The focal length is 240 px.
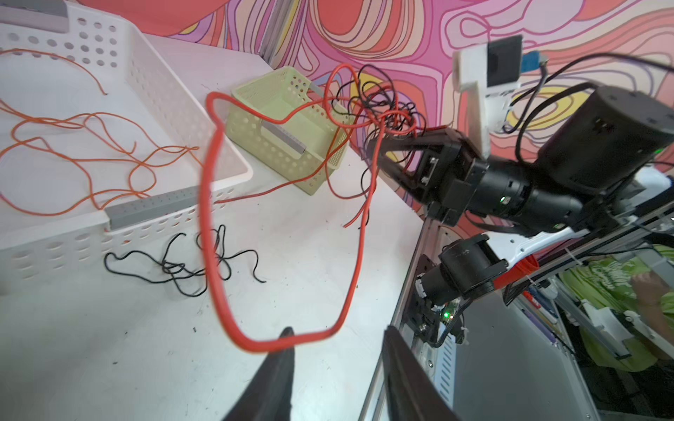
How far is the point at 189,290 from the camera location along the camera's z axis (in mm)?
249

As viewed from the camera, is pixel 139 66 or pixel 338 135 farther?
pixel 338 135

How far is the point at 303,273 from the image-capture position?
0.344 m

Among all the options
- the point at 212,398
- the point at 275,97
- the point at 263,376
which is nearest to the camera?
the point at 263,376

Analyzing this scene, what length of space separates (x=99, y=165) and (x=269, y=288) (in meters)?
0.237

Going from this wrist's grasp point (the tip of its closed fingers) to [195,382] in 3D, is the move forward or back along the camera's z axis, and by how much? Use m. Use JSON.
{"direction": "forward", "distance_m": 0.116}

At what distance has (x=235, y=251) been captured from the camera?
1.000 ft

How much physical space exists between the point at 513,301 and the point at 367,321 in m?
0.589

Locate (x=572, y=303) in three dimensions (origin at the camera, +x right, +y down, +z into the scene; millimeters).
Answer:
(931, 364, 938)

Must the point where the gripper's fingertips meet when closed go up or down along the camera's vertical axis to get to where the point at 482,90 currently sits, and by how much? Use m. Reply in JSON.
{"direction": "up", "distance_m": 0.141}

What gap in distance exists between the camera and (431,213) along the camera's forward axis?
231 mm

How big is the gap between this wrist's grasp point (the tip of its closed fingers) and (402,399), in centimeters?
3.7

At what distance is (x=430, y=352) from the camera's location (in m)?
0.386

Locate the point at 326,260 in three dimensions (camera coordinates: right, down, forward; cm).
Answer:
(-2.0, 8.2, 38.4)

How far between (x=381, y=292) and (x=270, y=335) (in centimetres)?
20.8

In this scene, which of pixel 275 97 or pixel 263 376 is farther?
pixel 275 97

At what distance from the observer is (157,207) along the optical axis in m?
0.200

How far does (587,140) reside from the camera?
7.08 inches

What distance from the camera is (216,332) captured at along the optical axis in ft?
0.791

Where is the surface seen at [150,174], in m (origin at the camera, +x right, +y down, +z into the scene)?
(-0.240, -0.038, 0.298)

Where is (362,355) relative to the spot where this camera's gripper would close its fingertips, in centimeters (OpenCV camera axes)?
(3.3, 13.8, 22.6)

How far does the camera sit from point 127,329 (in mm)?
205

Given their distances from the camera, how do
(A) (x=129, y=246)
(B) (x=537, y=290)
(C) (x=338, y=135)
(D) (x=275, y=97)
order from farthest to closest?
(B) (x=537, y=290) > (C) (x=338, y=135) > (D) (x=275, y=97) > (A) (x=129, y=246)

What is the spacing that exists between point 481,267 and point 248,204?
37.7 cm

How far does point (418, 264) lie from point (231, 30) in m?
0.766

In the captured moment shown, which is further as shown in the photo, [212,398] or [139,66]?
[139,66]

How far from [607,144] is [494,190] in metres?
0.076
